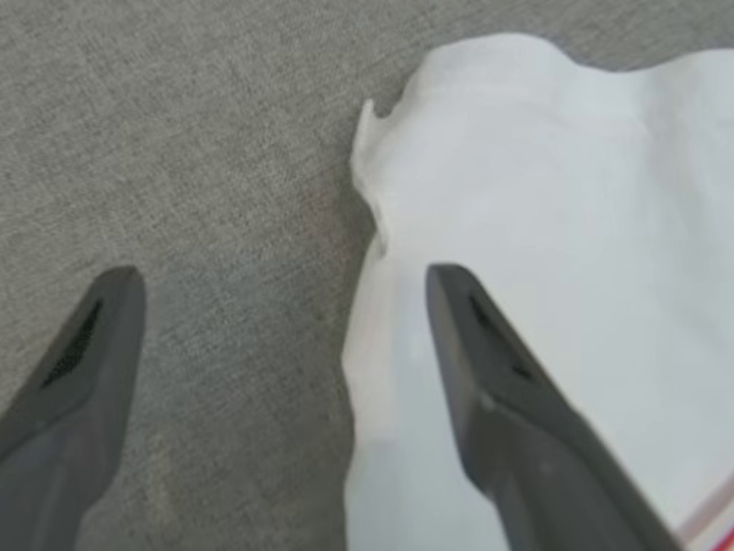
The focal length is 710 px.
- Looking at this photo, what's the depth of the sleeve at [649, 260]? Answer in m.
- 0.153 m
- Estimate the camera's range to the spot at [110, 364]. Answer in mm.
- 84 mm
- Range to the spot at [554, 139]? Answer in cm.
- 15.5 cm
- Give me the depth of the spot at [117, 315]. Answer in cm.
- 9.0 cm
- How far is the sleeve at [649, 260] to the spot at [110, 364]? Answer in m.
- 0.113 m
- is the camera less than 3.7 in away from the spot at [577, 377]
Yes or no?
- no
